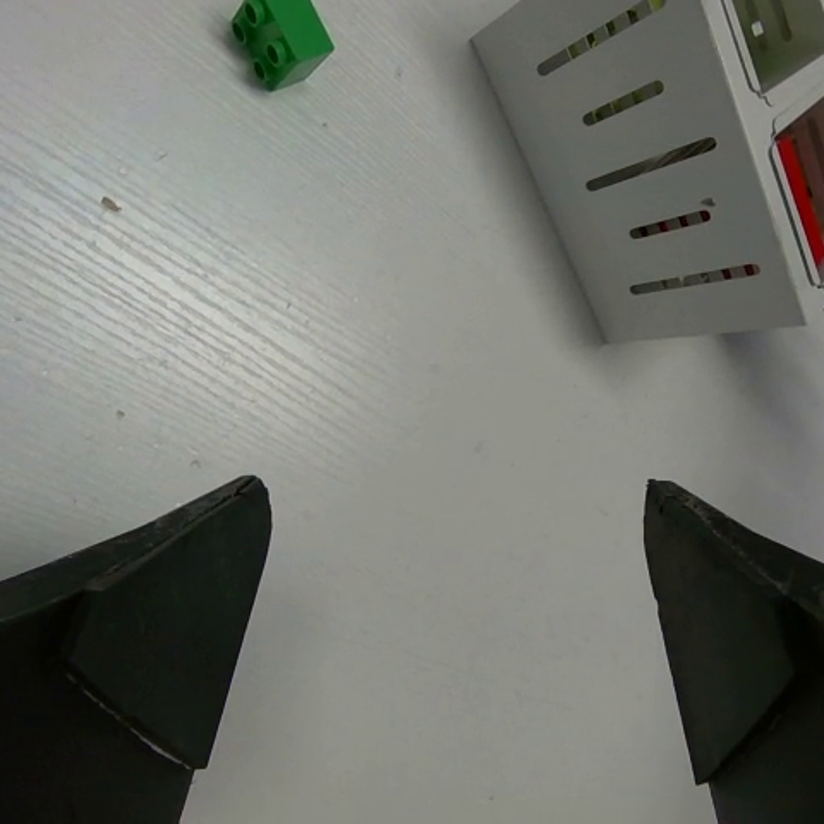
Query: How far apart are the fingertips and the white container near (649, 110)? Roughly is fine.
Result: 0.24 m.
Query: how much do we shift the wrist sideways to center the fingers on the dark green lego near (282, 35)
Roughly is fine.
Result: Left 0.07 m.
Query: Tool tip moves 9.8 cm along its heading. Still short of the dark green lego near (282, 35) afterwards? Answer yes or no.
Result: Yes.
